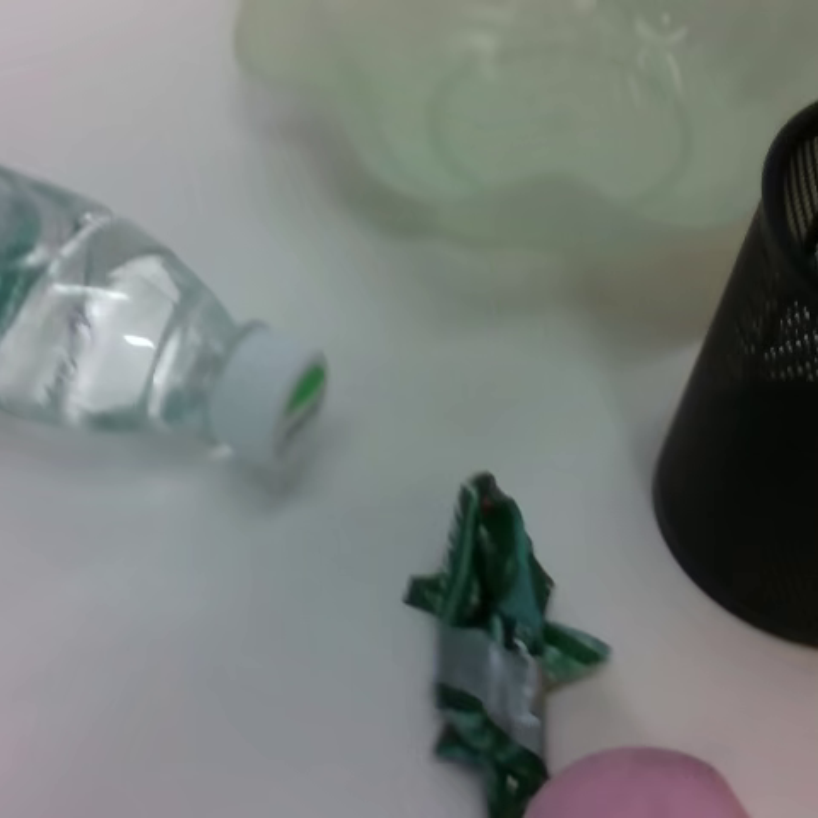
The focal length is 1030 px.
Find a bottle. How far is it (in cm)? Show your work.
Pixel: (31, 302)
Edges: (18, 414), (96, 205)
Apparent span = √((96 - 18)² + (414 - 205)²) = 223 px
Physical span ≈ 5.7 cm
Distance = focal length · physical span / apparent span = 1030 · 5.7 / 223 = 26.3 cm
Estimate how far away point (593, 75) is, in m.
0.383
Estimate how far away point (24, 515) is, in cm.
27.1
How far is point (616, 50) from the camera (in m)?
0.389
